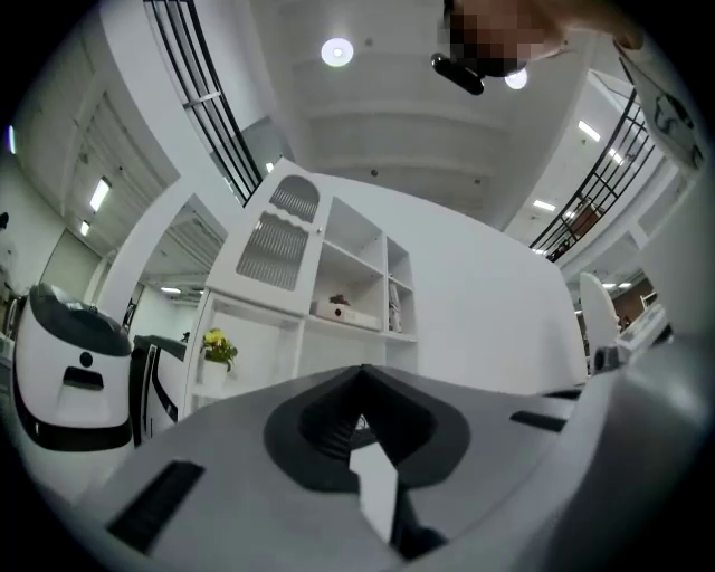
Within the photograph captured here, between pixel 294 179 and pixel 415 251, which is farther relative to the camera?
pixel 415 251

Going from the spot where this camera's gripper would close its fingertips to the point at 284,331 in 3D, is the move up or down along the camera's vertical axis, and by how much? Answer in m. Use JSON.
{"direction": "down", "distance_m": 0.107}

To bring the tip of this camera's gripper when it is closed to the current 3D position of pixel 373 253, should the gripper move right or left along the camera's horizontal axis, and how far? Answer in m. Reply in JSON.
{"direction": "right", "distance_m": 0.088}

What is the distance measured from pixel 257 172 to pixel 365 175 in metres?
3.203

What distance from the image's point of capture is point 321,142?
349.2 cm

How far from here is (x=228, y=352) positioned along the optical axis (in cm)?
37.7

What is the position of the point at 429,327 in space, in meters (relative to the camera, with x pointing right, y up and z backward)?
(0.452, -0.254, -1.000)

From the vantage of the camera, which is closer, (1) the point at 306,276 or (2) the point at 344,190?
(1) the point at 306,276

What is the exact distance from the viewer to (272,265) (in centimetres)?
47.2

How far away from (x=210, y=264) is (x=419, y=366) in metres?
3.403

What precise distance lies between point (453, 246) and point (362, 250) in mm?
899

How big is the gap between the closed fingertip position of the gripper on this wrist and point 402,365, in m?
0.933

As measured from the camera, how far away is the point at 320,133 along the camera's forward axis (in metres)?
3.274

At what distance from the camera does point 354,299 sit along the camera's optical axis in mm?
960

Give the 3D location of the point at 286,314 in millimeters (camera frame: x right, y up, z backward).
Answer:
(-212, -80, -478)

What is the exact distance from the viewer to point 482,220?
16.964 feet

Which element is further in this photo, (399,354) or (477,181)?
(477,181)

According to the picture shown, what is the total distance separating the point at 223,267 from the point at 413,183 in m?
5.462

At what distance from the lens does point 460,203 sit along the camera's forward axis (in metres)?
4.805

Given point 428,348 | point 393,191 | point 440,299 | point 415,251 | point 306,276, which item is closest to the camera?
point 306,276

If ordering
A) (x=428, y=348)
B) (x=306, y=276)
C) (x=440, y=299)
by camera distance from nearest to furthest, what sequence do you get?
(x=306, y=276) → (x=428, y=348) → (x=440, y=299)

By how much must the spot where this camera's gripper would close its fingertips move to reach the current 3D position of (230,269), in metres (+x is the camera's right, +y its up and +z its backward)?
(-0.342, 0.100, -0.272)

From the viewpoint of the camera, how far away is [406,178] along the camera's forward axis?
14.122ft

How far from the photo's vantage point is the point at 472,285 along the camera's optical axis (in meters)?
1.181

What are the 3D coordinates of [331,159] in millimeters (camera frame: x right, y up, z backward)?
(-719, 3505, -3922)

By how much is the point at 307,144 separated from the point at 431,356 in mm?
4777

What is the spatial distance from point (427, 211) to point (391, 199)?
43.6cm
